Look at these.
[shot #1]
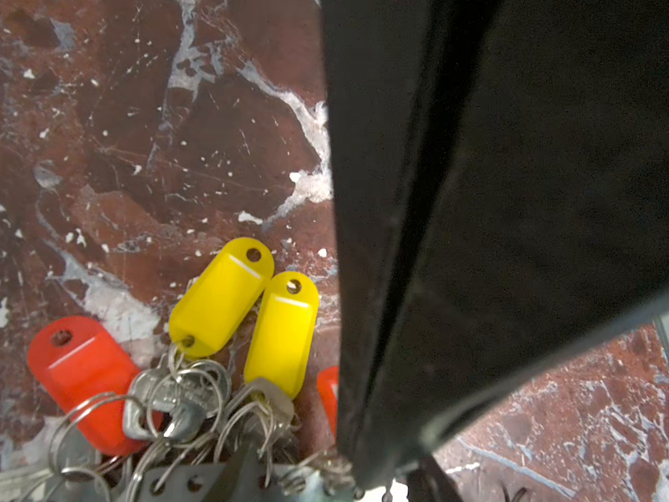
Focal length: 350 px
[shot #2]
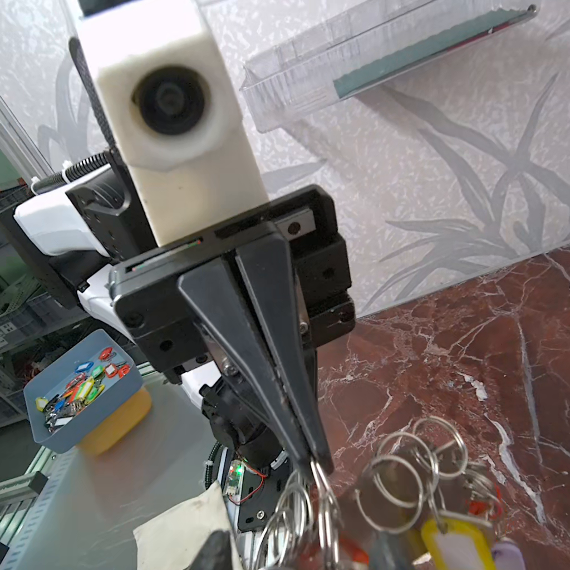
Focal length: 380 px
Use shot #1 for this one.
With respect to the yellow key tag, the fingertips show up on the right side of the frame.
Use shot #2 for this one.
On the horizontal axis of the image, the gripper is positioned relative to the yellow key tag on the left.
